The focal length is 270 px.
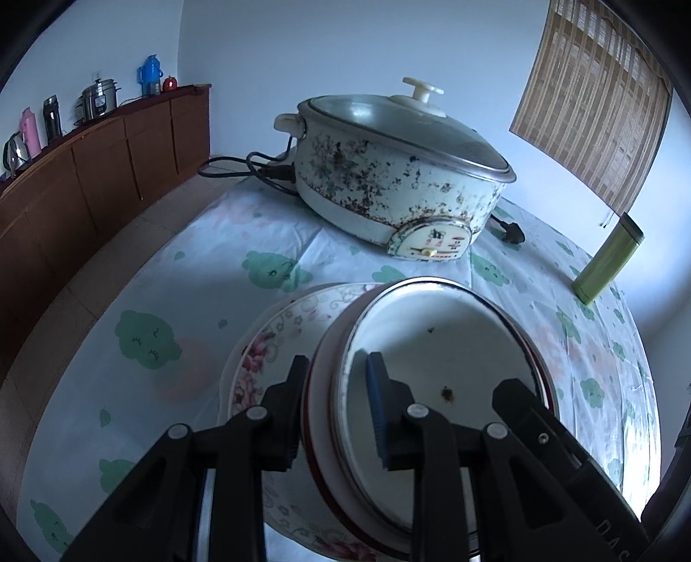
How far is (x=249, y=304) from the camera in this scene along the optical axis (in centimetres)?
20.7

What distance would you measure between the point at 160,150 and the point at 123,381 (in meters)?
1.97

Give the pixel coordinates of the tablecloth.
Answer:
(626, 467)

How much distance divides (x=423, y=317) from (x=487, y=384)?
0.175ft

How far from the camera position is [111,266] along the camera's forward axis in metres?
1.13

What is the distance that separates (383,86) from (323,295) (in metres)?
1.63

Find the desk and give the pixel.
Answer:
(130, 281)

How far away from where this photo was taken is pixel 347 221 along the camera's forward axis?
10.40 inches

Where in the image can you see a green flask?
(609, 264)

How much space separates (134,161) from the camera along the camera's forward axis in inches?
46.32

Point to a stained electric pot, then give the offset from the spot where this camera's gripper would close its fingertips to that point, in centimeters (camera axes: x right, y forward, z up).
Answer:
(389, 173), offset (4.5, 7.8, 14.0)

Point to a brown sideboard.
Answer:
[87,173]

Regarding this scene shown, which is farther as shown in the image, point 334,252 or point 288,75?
point 288,75

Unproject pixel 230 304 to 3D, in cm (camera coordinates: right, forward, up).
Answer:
(-8.8, 20.3, -0.7)

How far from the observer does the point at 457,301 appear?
0.12m

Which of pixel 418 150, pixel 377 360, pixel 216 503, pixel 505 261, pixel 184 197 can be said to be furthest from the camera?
pixel 184 197

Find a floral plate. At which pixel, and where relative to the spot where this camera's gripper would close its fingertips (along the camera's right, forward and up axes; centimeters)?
[277, 342], offset (-3.7, 2.5, 0.7)

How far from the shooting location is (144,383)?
0.14 m

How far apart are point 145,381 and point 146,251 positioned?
4.995 feet

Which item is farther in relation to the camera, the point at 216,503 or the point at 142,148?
the point at 142,148

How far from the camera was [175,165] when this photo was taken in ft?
5.14

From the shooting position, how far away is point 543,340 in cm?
24.2

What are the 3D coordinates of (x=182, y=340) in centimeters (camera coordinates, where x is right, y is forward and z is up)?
(-11.9, 17.4, -3.4)
